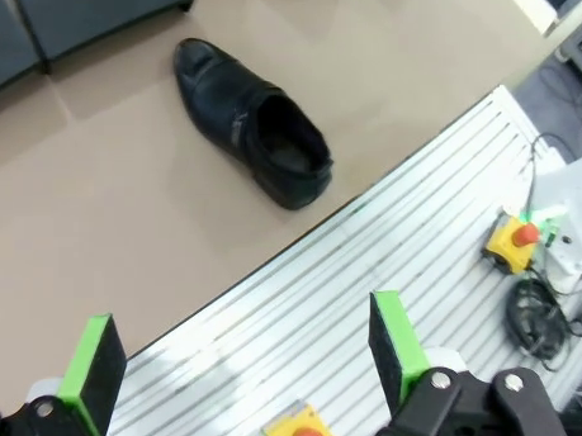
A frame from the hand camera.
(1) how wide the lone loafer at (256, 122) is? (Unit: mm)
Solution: approx. 104 millimeters
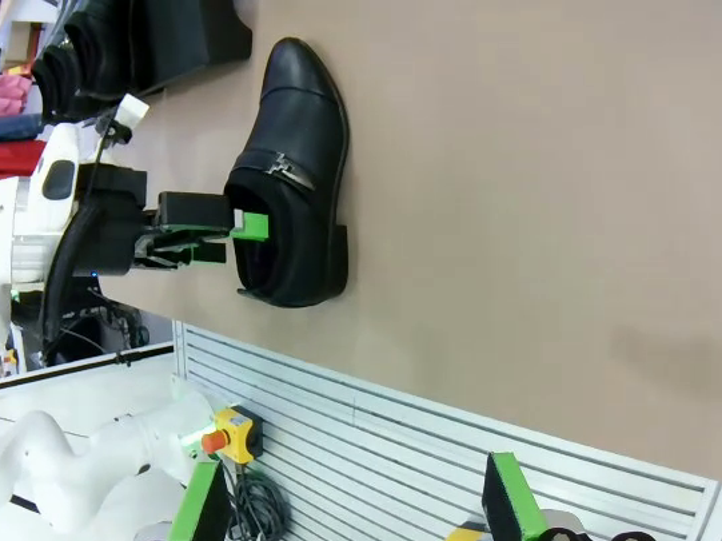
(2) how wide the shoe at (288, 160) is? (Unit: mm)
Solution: approx. 101 millimeters
